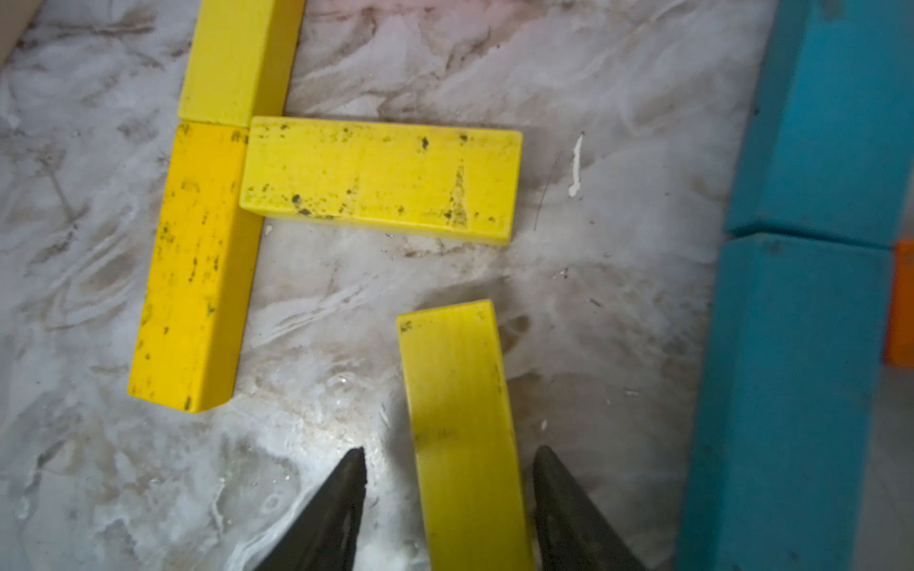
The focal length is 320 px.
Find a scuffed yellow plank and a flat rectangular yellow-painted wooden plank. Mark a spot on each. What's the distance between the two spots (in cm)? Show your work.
Scuffed yellow plank: pixel (382, 177), depth: about 9.8 cm
Flat rectangular yellow-painted wooden plank: pixel (460, 419), depth: about 8.7 cm
Gap across the image: about 6.9 cm
Depth gap = 9.8 - 8.7 = 1.1 cm
Distance = sqrt(gap across the image^2 + depth gap^2) = sqrt(6.9^2 + 1.1^2) = 7.0 cm
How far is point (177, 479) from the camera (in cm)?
12.0
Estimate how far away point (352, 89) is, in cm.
11.7
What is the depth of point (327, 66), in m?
0.119
